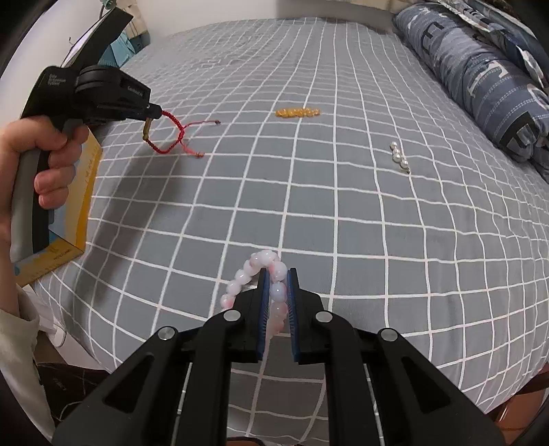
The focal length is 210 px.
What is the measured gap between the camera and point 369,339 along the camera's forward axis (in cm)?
6.5

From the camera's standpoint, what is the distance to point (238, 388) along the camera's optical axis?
12.5 cm

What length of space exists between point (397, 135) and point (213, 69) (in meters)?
0.507

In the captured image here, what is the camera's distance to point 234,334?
0.067 metres

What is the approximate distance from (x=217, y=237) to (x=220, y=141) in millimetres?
140

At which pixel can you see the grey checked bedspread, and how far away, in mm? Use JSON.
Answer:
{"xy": [343, 206], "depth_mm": 206}

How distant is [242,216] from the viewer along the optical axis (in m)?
0.204

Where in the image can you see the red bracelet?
[172, 137]

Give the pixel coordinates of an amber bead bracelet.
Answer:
[298, 112]

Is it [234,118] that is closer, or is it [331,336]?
[331,336]

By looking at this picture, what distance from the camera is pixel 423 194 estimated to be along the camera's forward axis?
20.8 centimetres

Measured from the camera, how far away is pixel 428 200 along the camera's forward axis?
0.669ft

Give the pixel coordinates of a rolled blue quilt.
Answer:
(480, 79)

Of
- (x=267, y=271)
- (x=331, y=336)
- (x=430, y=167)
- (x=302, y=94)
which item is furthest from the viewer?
(x=302, y=94)

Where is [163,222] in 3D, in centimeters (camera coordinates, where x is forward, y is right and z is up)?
(20.3, -12.5, 0.0)

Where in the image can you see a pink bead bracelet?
(251, 272)

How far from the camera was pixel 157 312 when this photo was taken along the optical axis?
0.153m

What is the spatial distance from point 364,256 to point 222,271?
128mm

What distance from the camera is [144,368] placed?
0.045m

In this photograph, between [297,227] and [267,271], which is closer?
[267,271]

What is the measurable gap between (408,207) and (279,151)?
164mm

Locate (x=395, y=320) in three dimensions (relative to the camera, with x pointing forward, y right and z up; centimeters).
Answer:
(14.7, 9.8, -8.3)
